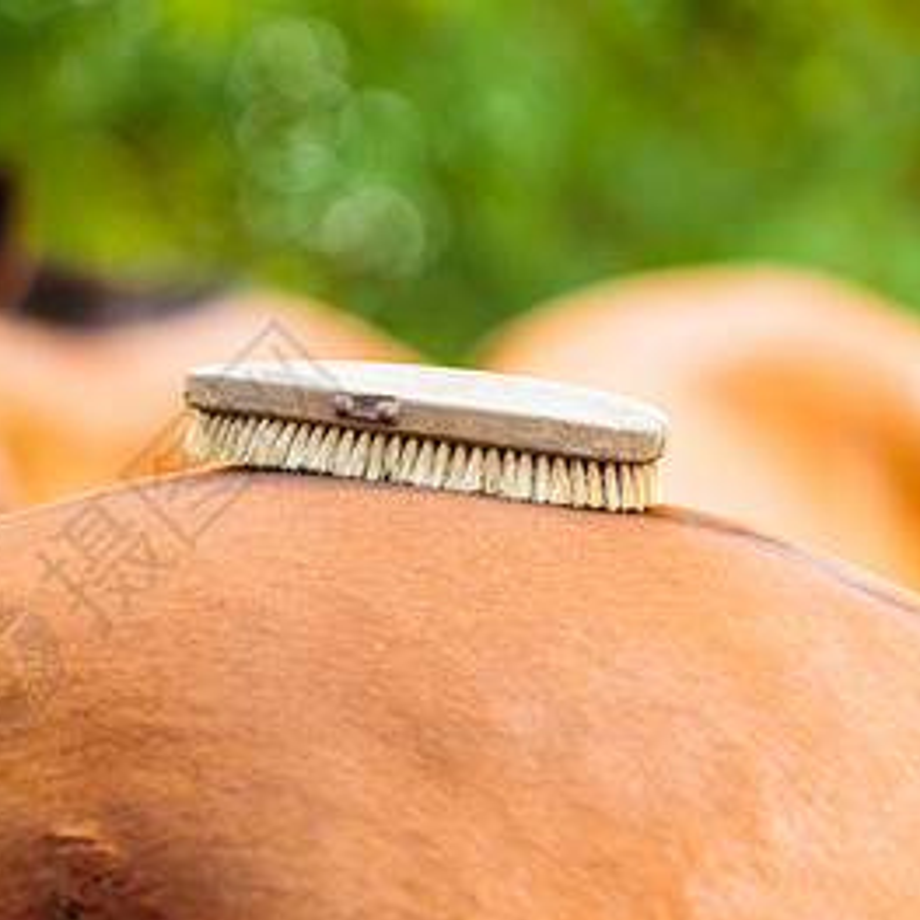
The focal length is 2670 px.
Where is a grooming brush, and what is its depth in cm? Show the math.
Position in the image: (432, 428)
Edges: (187, 400), (662, 453)
Size in the image = √((662 - 187)² + (453 - 400)²) = 478 px
True size ≈ 19.0 cm
Depth = focal length × true size / size in the image = 2670 × 19.0 / 478 = 106.1 cm
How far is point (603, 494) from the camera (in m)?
1.060
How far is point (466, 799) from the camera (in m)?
1.000
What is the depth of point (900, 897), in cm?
99.8
